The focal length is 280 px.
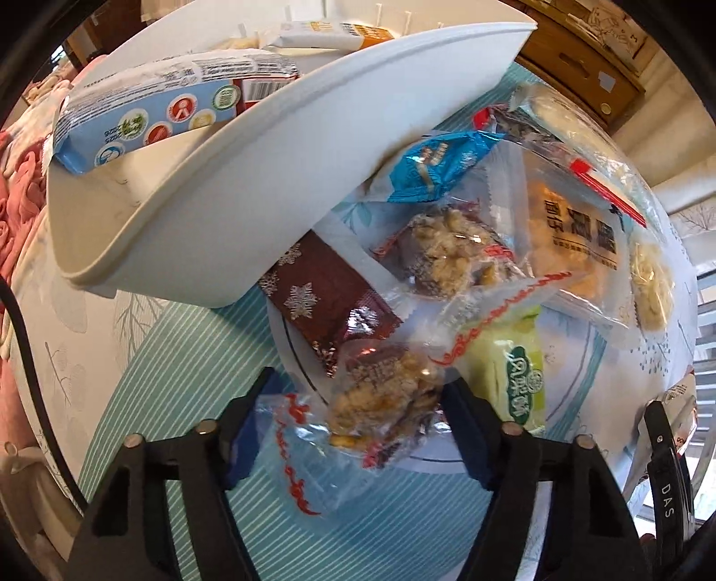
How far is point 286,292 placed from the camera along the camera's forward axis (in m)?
0.118

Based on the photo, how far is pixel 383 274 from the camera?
0.119 meters

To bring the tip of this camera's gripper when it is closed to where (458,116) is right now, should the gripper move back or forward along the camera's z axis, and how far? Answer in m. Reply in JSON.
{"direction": "forward", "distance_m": 0.022}

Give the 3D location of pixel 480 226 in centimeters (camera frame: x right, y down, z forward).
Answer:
(5.2, -3.2, 10.3)

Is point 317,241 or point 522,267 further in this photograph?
point 317,241

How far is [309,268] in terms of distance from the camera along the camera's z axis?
0.119 meters

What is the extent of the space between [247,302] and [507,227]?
0.401 ft

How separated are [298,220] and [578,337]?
169mm

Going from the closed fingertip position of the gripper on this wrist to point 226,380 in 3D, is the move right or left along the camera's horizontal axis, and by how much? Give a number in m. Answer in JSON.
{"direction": "left", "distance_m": 0.061}

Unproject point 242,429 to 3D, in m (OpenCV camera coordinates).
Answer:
(-0.034, 0.038, 0.071)

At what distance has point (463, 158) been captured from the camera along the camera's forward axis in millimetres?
109

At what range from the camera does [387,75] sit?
2.91 inches

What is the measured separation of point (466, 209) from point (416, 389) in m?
0.078

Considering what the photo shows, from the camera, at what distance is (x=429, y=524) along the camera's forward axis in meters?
0.104

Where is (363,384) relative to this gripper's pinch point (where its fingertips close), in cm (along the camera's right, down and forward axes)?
(0.3, -0.6, -3.6)

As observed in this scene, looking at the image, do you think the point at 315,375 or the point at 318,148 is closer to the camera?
the point at 318,148

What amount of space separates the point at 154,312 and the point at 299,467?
0.362 feet

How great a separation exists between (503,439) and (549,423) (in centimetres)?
8.8

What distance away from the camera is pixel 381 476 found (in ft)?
0.360

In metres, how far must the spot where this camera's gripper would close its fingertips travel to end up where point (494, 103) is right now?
0.232

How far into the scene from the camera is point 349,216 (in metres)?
0.132

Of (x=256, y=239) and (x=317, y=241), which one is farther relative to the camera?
(x=317, y=241)

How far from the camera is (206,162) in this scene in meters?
0.053

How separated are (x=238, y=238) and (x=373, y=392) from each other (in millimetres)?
73

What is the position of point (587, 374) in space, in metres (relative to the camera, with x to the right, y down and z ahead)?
(0.144, 0.044, 0.121)
